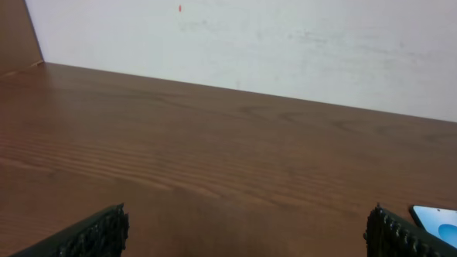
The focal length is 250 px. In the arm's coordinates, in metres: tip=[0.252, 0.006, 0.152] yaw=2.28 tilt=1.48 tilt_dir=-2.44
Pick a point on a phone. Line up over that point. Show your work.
Phone: pixel (447, 223)
Spot straight below the gripper: below the image
Gap right in the image: about 0.276 m
Gap up in the image: about 0.148 m
Image right, in the arm's axes = (cos(yaw), sin(yaw)) = (cos(2.28), sin(2.28)) = (-0.651, 0.759)
Image up, in the arm's axes = (-sin(yaw), cos(yaw)) = (-0.759, -0.651)
Move = gap right * image right + gap up * image up = 0.276 * (-0.651, 0.759) + 0.148 * (-0.759, -0.651) = (-0.292, 0.113) m
Target = tip + move = (0.252, 0.006) + (-0.292, 0.113) = (-0.040, 0.119) m
Length of the move = sqrt((-0.292)^2 + 0.113^2) = 0.313 m
Lined up before moving (within 0.02 m)? 0.313 >= 0.02, so no
